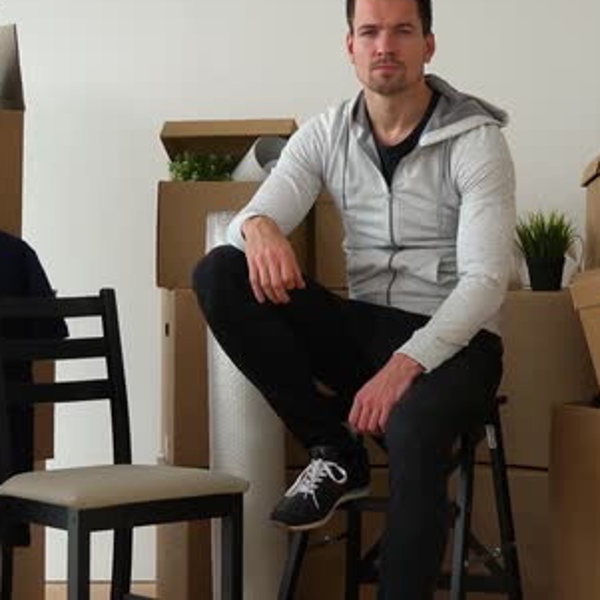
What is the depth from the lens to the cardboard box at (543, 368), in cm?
301.8
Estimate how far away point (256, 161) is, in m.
3.189
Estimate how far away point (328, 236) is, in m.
3.141
